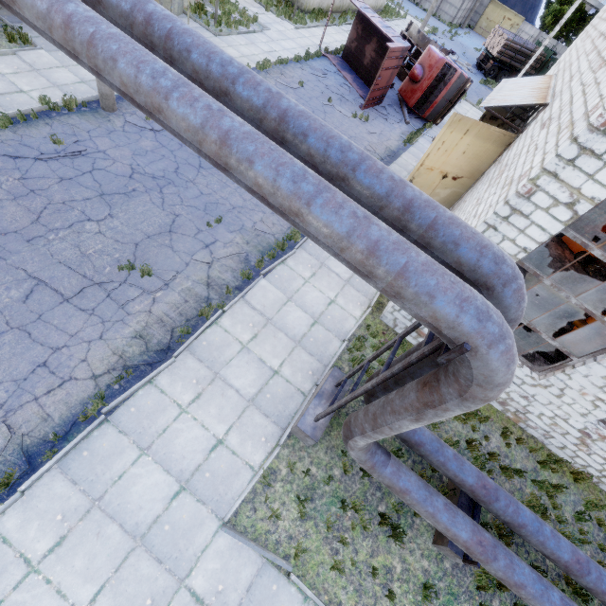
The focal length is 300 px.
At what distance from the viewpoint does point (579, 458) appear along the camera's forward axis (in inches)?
343

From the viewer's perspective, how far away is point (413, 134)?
1759 cm

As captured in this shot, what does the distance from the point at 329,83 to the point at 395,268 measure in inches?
787

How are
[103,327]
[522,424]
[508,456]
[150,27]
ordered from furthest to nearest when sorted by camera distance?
[522,424], [508,456], [103,327], [150,27]

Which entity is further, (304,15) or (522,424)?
(304,15)

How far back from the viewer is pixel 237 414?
22.2ft

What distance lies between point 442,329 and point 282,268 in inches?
272

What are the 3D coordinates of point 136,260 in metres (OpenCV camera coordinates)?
(-4.36, -1.10, 7.94)

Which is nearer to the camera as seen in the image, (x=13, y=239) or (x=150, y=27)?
(x=150, y=27)

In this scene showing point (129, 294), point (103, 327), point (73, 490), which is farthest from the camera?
point (129, 294)

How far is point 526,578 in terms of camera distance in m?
5.66

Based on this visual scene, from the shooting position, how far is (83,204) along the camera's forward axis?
833 centimetres

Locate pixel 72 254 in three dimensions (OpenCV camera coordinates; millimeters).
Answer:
(-5683, -1202, 7469)

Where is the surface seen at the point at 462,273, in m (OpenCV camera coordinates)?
(1.89, -0.35, 3.58)

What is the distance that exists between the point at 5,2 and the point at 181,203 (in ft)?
19.7

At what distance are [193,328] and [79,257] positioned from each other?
3.30m

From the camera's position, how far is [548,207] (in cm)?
558

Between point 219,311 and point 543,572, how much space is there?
31.6 feet

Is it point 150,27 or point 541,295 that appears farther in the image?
point 541,295

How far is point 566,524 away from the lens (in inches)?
303

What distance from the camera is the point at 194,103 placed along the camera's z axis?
3104 millimetres

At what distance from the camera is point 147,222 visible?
8.69m

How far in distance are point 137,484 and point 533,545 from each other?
809 centimetres
